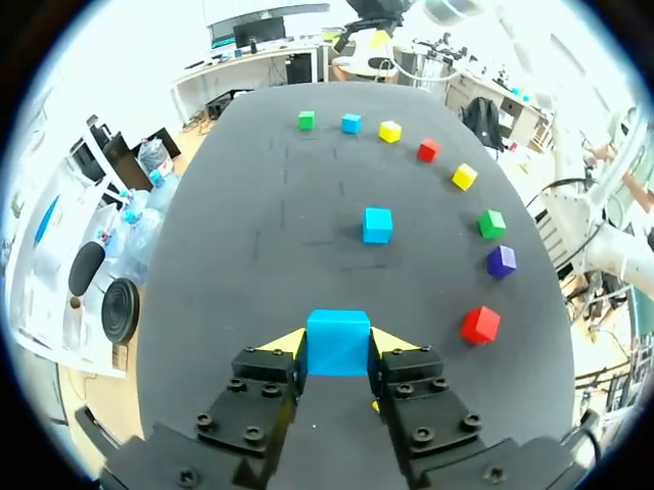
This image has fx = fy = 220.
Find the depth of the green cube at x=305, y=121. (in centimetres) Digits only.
37.3
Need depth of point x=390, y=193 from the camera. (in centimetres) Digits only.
30.1
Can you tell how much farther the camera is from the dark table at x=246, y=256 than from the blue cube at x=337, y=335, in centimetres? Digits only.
14.9
